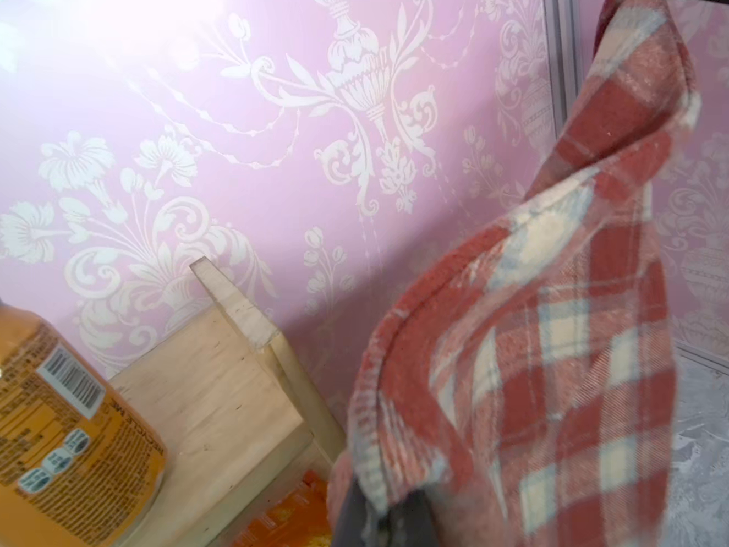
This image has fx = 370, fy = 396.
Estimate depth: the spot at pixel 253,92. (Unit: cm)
36.4 cm

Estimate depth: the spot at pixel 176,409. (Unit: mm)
260 mm

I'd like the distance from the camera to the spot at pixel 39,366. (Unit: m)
0.160 m

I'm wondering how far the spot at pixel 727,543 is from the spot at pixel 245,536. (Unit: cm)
52.5 cm

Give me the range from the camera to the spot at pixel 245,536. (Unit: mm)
338 mm

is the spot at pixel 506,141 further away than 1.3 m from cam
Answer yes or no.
No

